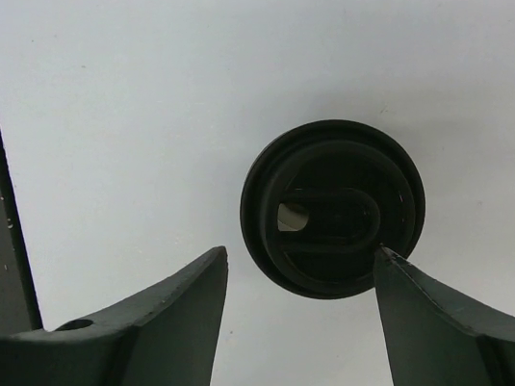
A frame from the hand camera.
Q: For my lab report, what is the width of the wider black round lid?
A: About 87 millimeters
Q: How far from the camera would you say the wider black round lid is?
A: About 163 millimeters
